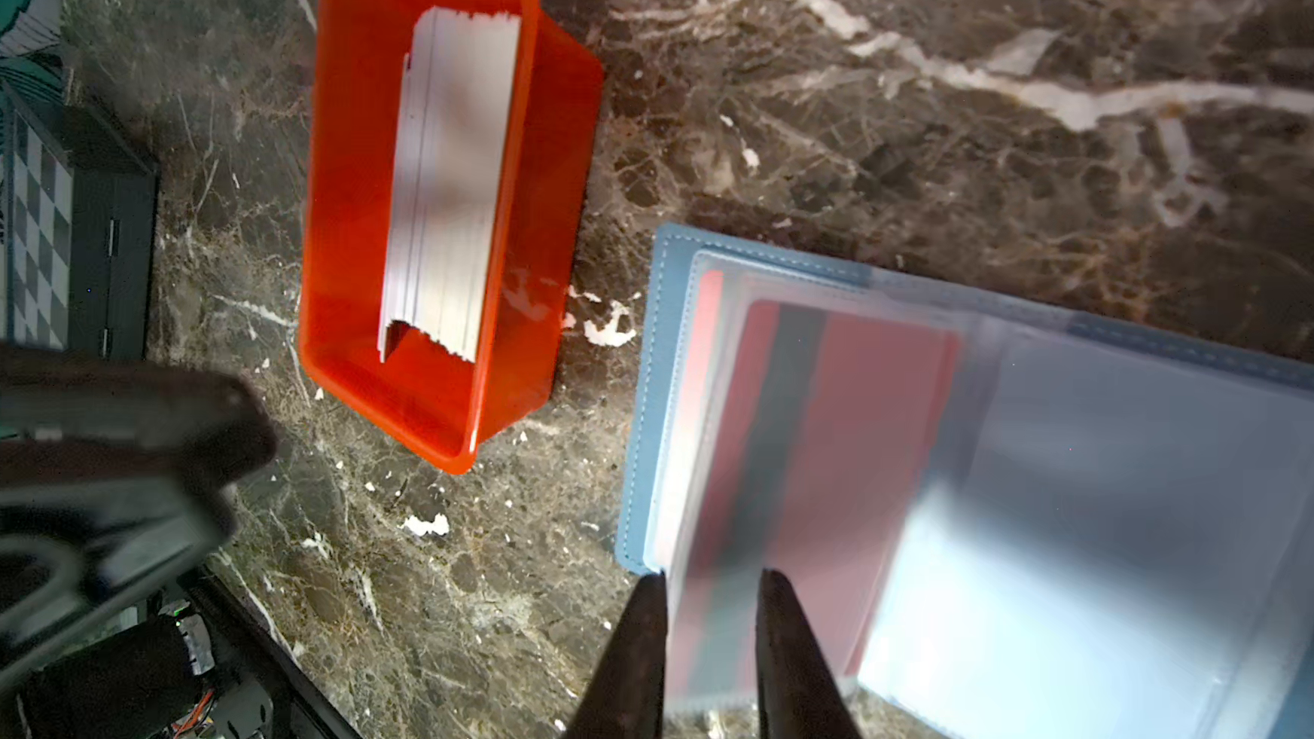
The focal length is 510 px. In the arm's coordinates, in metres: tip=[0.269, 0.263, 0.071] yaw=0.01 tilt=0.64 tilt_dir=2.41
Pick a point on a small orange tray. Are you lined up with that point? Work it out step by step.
Small orange tray: at (443, 401)
Spot straight below the gripper: (799, 490)
Error right in the picture ≈ -0.112 m
Error up in the picture ≈ 0.019 m
Picture right, in the arm's axes = (cos(yaw), sin(yaw)) = (cos(0.01), sin(0.01)) = (1.000, 0.010)
Picture up, in the arm's axes = (-sin(yaw), cos(yaw)) = (-0.010, 1.000)
Move = error right · picture right + error up · picture up = -0.112 · (1.000, 0.010) + 0.019 · (-0.010, 1.000) = (-0.112, 0.018) m
Target = tip + move = (0.269, 0.263) + (-0.112, 0.018) = (0.157, 0.281) m
Length of the move = √((-0.112)² + 0.018²) = 0.113 m
Lined up (within 0.02 m)? 0.113 ≥ 0.02, so no
